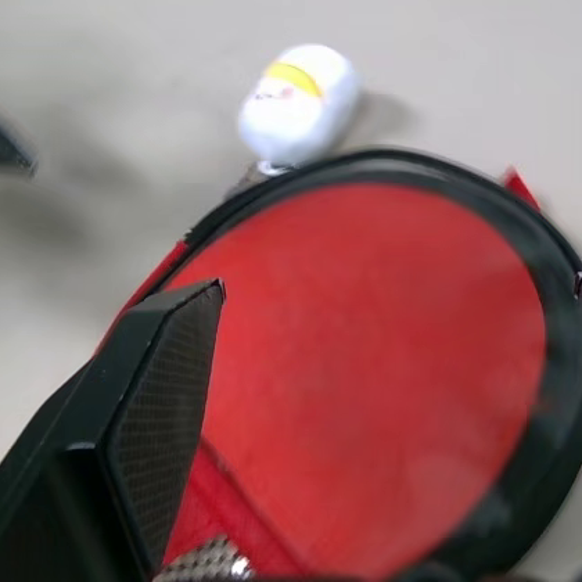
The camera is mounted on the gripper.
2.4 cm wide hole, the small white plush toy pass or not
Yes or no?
No.
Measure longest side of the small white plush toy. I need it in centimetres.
7.4 cm.
